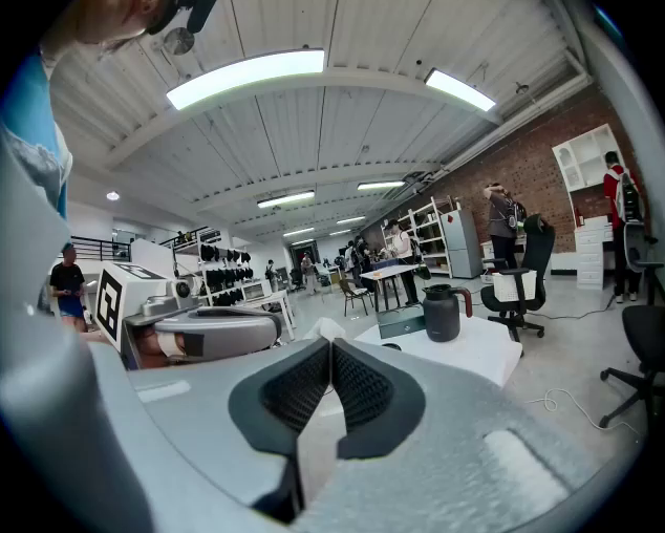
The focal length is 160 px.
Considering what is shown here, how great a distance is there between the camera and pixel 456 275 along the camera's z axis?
3.10 meters

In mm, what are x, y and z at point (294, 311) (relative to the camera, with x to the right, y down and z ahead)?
(-990, 1160, 3982)

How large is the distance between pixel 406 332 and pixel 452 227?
345.7cm

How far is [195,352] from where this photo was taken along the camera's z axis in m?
0.09

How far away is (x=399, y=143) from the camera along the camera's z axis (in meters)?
2.31

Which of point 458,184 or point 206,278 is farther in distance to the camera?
point 458,184

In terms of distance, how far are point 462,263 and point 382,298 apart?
193.2cm

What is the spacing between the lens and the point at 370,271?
3655mm

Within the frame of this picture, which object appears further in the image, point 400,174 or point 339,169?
point 400,174

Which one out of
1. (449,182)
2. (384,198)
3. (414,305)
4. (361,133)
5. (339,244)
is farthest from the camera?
(339,244)

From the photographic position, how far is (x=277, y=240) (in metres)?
5.18

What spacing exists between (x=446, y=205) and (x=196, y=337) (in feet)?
15.45

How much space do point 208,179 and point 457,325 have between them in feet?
11.21

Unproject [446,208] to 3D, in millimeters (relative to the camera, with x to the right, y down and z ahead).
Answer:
(2898, -1460, 3386)

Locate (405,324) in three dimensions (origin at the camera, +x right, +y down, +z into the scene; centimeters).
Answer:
(31.5, 25.4, 63.4)

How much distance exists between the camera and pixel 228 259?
9.529ft

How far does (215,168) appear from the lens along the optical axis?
1.86m

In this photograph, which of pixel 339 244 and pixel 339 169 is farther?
pixel 339 244

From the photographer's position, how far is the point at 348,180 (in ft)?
11.11

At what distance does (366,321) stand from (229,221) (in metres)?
4.35

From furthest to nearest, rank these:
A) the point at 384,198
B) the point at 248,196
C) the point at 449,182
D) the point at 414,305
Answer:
the point at 384,198, the point at 449,182, the point at 248,196, the point at 414,305

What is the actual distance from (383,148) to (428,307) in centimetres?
304.5

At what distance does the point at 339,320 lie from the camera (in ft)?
9.18
